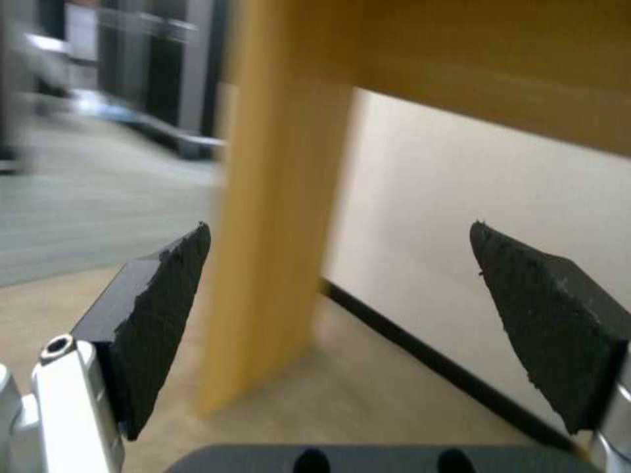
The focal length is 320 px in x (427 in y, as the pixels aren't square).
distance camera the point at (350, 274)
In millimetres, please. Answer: 1192 millimetres
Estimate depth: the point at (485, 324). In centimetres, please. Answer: 92.5 centimetres
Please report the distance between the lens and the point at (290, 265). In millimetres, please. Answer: 710 millimetres
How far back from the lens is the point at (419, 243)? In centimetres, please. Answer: 103.2 centimetres
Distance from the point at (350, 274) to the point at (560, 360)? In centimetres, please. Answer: 111.5 centimetres
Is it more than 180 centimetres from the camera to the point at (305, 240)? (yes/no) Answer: no
